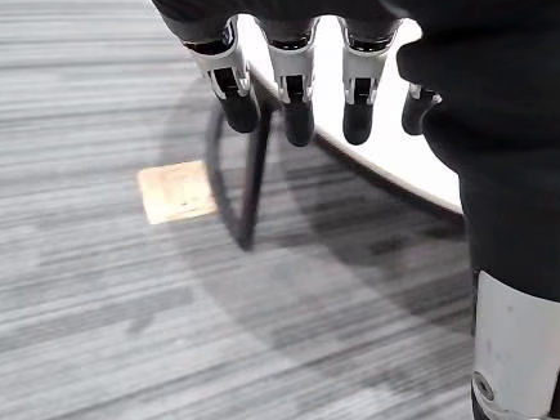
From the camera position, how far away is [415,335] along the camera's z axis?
0.604 m

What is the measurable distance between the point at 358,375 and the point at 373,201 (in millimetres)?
328

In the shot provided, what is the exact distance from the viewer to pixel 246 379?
0.543 metres

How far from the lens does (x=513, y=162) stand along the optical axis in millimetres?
62

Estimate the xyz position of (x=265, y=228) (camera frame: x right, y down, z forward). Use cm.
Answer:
(-2.2, 3.3, 67.6)

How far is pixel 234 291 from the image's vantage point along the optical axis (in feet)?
2.003

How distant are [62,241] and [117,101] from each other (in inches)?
11.62

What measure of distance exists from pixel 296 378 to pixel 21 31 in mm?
830

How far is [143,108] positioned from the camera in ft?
2.591

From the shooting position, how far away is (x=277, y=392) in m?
0.538

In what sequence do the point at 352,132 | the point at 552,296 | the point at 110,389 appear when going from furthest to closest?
the point at 110,389 → the point at 352,132 → the point at 552,296

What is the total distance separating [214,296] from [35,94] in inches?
19.57

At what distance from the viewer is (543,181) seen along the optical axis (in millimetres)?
59

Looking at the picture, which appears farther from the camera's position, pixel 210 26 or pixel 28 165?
pixel 28 165

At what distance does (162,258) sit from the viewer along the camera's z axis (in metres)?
0.630

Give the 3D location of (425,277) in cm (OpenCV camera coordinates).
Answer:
(26.2, 12.1, 66.5)

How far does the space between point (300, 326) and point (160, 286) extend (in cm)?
21.7

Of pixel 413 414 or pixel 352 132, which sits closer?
pixel 352 132

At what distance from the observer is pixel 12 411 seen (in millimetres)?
507

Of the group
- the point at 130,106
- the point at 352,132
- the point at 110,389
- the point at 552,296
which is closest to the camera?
the point at 552,296

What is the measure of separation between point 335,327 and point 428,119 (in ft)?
1.835

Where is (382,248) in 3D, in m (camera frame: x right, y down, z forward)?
(0.188, 0.069, 0.687)
